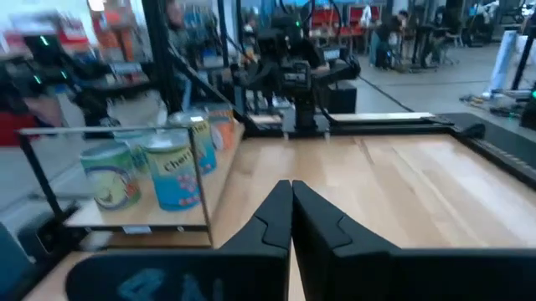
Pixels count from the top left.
Report the point-to-point distance between the can at 176,171 and the raised shelf board at 134,215. In metres, please. Answer in a sentence. The distance separating the can at 176,171 and the raised shelf board at 134,215 is roughly 0.094 metres.
Would you mind estimating how wide the can at 176,171 is? In metres, please. Answer in a sentence. The width of the can at 176,171 is 0.057 metres.
What's the distance from my viewpoint to the can at 176,171? In metres, please. Answer in a sentence. From where the picture was taken, the can at 176,171 is about 0.356 metres away.
I need the length of the can at 176,171. In metres, please. Answer in a sentence. The length of the can at 176,171 is about 0.112 metres.
At what distance from the camera does the raised shelf board at 134,215 appear? In metres, please. Answer in a sentence. The depth of the raised shelf board at 134,215 is 0.378 metres.
